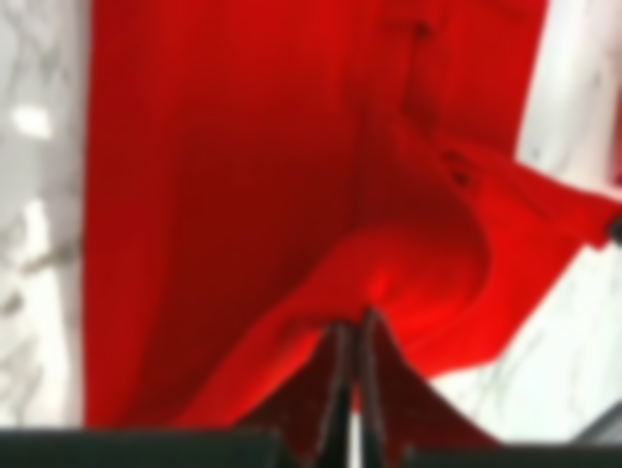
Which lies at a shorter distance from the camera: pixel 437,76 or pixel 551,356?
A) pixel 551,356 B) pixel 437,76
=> B
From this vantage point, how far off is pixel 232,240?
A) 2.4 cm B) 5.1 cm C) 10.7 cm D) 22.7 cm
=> D
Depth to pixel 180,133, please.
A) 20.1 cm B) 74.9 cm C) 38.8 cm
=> A
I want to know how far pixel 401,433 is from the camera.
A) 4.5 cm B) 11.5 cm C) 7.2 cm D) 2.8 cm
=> C
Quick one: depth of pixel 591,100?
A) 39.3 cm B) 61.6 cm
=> A
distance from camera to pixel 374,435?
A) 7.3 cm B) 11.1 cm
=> A
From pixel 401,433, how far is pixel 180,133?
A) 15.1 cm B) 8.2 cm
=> A
